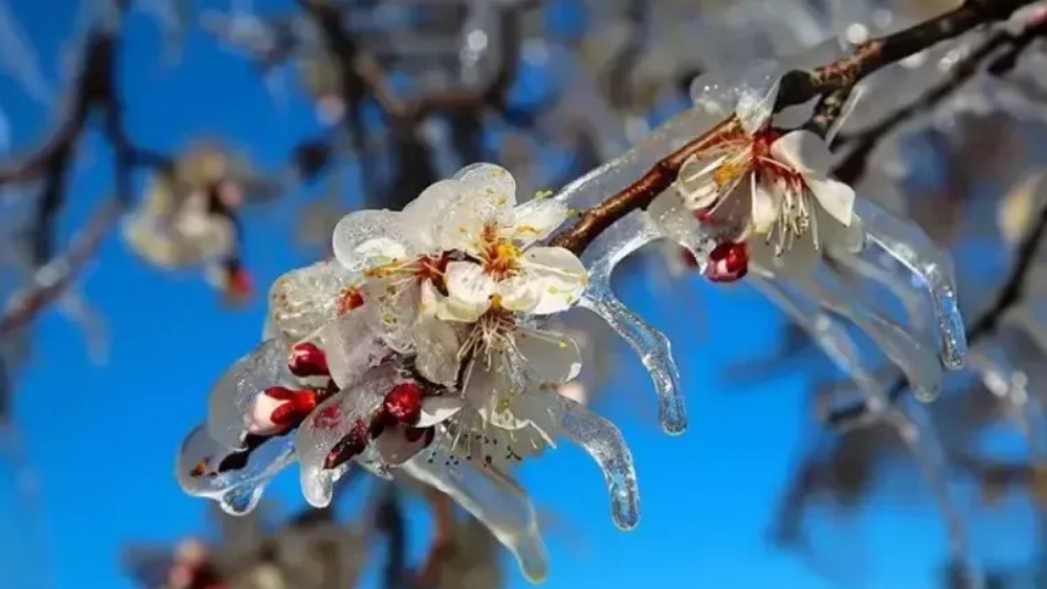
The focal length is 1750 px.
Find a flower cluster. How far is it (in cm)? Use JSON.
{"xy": [416, 363], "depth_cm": 19.7}
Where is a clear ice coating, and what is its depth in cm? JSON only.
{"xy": [629, 320], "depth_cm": 21.1}
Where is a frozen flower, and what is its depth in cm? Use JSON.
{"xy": [457, 264], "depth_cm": 20.1}
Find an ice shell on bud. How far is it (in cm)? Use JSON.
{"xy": [338, 429], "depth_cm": 19.8}
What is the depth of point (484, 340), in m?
0.200
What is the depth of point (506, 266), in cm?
20.2
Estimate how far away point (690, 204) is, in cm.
21.8
